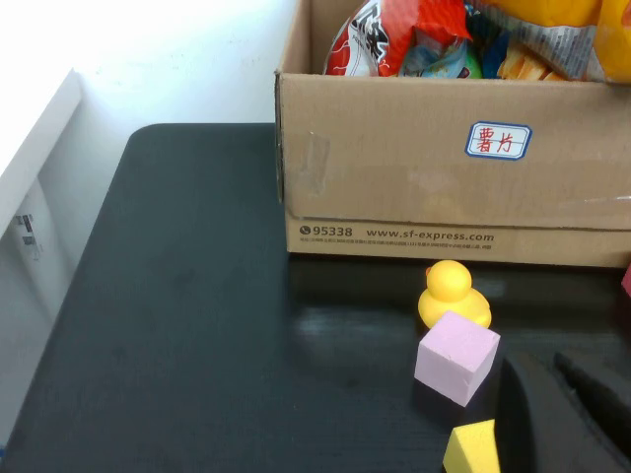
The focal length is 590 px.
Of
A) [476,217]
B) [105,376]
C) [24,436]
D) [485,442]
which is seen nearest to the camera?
[485,442]

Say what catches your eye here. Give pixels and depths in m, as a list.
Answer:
- yellow duck (453,292): 0.408 m
- yellow cube (473,448): 0.315 m
- lilac cube (455,358): 0.361 m

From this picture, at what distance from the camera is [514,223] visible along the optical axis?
17.48 inches

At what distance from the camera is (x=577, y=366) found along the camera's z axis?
0.103 meters

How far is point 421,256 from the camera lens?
1.565ft

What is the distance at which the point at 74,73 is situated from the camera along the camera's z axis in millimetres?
626

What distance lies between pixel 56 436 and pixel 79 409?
2.0 cm

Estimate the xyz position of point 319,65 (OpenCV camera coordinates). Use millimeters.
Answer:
(9, -176, 585)

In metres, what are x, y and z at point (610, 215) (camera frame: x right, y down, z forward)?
(0.216, -0.021, 0.433)

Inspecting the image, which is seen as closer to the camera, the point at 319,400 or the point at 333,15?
the point at 319,400

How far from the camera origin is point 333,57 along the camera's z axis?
1.537 feet

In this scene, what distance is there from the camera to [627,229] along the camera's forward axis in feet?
1.450

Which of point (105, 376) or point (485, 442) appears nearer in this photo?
point (485, 442)

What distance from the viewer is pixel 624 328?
1.400ft

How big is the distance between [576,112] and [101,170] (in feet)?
1.727

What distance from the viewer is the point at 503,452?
0.110 meters

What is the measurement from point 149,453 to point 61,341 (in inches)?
4.66

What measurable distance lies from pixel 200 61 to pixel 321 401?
0.397 meters
